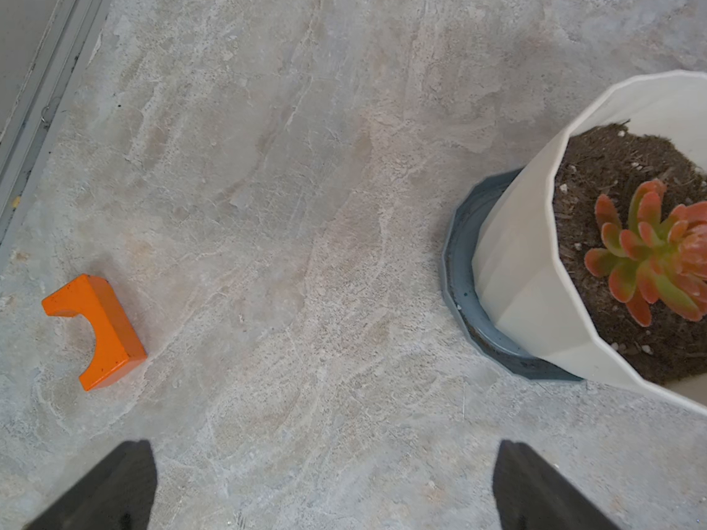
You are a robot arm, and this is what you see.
Please state the horizontal and vertical adjustment that aligns the gripper's axis with the soil at (611,160). [metres] Roughly is fine. Leave out the unit. Count right and up as positive.
(+0.15, +0.01)
Does the orange block at (84,297) lie left or right of the jaws?
left
Teleop check — nudging the hand 0.33 meters forward, would it still be short of the orange block at (84,297)?
Nope.
Looking at the image, how far left or right of the fingertips is the reddish succulent at (660,258) (metres)? Roughly is fine. Leave out the unit. Use signs: + is right.
+0.16
I need the approach-axis distance from the fingertips to the soil at (611,160). [metres] Roughly is fine. Leave out the unit.
0.15
